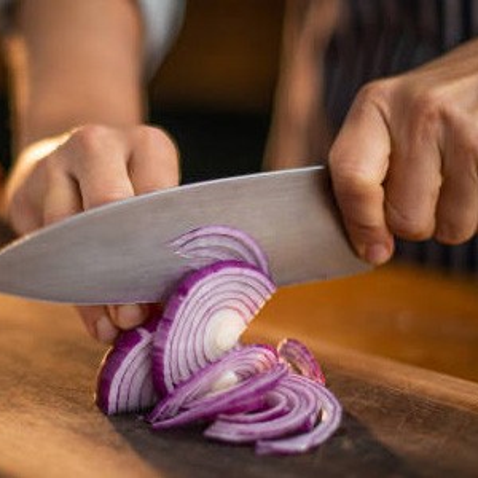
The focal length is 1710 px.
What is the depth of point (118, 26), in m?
1.054
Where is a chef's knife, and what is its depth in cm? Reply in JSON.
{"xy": [158, 220], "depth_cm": 82.9}
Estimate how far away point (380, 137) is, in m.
0.826
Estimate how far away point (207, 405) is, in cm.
78.9
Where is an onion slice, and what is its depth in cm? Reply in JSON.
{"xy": [206, 319], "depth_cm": 80.8}
